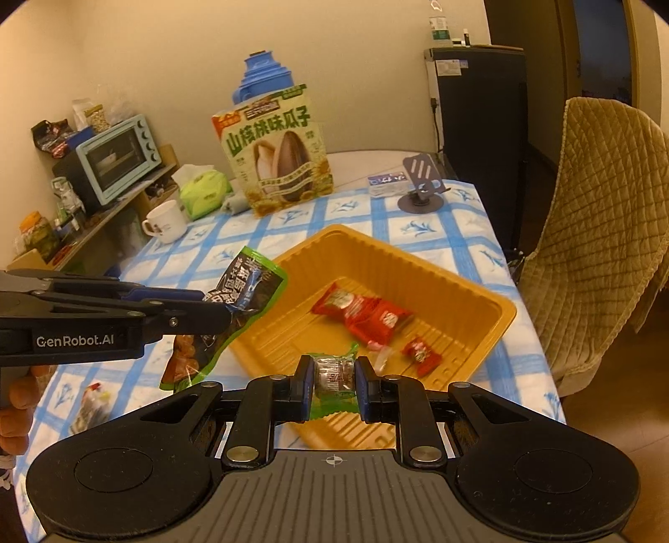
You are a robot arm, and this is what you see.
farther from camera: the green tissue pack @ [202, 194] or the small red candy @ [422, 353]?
green tissue pack
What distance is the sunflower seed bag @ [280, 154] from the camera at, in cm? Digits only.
57.7
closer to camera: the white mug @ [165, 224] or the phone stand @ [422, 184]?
phone stand
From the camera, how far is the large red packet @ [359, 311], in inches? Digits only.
13.7
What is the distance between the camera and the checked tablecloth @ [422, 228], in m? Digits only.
0.491
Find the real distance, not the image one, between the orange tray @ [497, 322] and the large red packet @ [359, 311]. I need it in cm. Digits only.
15.3
